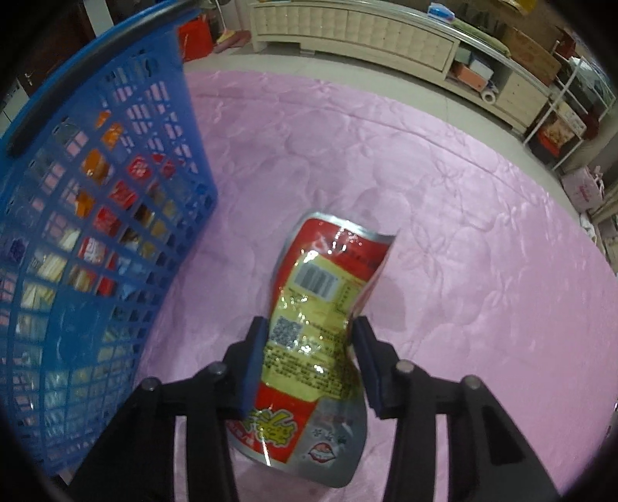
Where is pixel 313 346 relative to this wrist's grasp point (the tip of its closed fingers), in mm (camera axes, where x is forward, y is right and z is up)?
(-28, 1, -1)

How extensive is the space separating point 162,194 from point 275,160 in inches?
3.29

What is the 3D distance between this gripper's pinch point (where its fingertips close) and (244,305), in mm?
39

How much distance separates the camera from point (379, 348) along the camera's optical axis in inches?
3.36

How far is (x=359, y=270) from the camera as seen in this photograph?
0.367 ft

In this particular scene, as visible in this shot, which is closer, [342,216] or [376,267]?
[376,267]

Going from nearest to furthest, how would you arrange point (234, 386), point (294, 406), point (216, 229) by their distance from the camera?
1. point (234, 386)
2. point (294, 406)
3. point (216, 229)

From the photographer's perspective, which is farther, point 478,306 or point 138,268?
point 478,306

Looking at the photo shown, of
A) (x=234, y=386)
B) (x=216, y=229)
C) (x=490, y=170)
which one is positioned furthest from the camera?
(x=490, y=170)

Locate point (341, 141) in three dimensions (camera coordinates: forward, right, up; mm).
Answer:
(158, 23, 89)

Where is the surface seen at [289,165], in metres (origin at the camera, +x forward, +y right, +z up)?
(0.150, -0.014, 0.065)

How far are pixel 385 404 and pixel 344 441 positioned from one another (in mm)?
45

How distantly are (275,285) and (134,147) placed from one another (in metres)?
0.092

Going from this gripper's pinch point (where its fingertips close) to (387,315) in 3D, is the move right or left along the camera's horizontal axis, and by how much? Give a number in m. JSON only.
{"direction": "right", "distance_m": 0.040}

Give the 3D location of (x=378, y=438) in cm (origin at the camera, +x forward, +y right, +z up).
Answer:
(9.7, 3.6, -9.5)

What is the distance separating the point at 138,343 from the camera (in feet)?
0.347

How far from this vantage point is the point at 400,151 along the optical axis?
15.6 centimetres

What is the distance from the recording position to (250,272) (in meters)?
0.127

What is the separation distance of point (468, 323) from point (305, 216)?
119 millimetres

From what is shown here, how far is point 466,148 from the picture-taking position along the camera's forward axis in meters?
0.162

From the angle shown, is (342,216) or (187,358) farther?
(342,216)

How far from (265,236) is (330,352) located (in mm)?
73

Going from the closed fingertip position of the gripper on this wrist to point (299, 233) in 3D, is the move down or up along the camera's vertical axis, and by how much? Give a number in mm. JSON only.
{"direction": "up", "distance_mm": 52}

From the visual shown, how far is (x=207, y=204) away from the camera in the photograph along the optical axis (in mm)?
134

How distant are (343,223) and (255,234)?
2.00 inches

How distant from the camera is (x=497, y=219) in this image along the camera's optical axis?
0.139 m

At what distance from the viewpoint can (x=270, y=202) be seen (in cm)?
14.1
